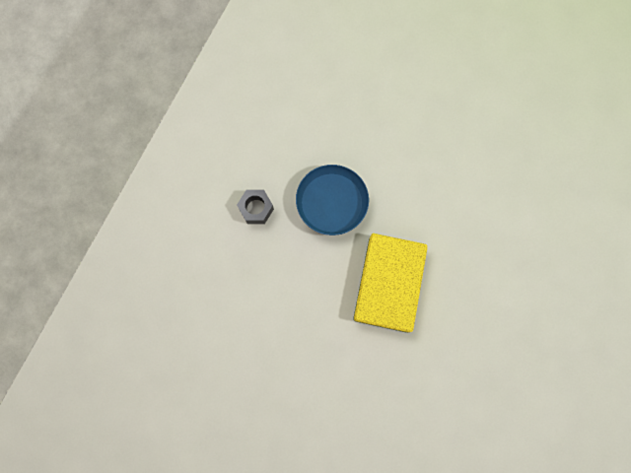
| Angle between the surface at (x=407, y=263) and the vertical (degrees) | 90 |
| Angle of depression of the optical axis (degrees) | 78 |
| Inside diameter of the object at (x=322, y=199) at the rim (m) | 0.09 |
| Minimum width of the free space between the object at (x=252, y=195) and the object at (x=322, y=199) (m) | 0.03 |
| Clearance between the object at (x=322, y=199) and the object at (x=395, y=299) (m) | 0.02 |
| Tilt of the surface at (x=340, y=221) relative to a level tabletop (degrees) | 0 |
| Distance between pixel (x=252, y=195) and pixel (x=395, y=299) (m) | 0.21 |
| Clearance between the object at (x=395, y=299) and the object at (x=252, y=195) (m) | 0.12 |
